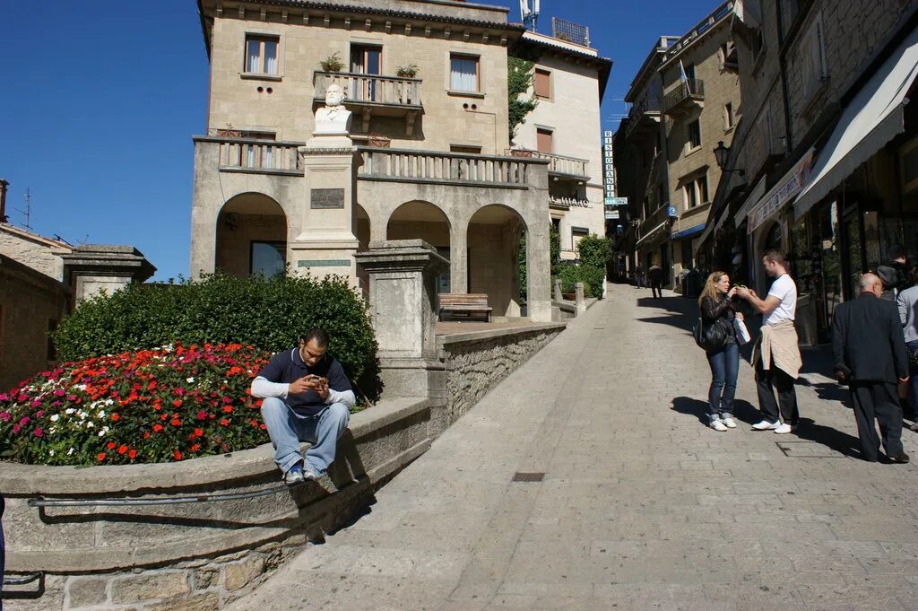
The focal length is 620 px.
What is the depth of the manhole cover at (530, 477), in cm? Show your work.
Endpoints: (512, 477), (544, 477)
Physical size ~ 29.1 cm
Size in the image = 544 - 512 = 32 px
Distance = focal length * physical size / size in the image = 620 * 29.1 / 32 = 563.8 cm
